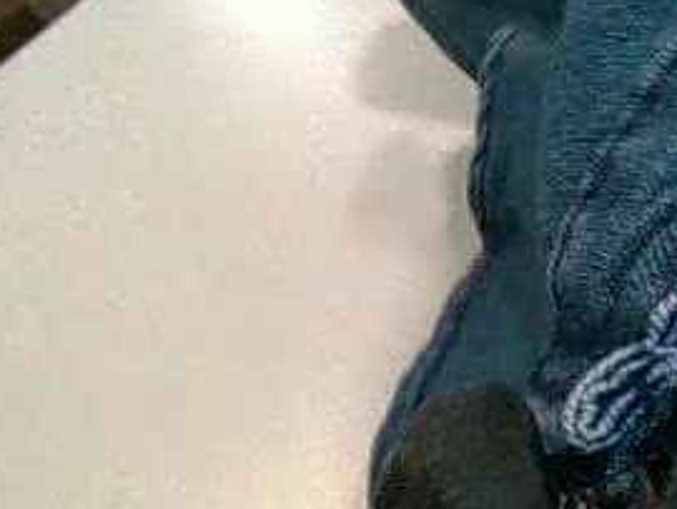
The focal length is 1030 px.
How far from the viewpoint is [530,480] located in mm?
73

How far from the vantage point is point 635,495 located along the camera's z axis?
0.239 ft

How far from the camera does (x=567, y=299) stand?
8.8cm

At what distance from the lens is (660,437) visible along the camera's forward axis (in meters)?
0.076

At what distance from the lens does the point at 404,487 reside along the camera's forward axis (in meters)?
0.076

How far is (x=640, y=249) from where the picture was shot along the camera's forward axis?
0.276ft

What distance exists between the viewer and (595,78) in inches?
4.15
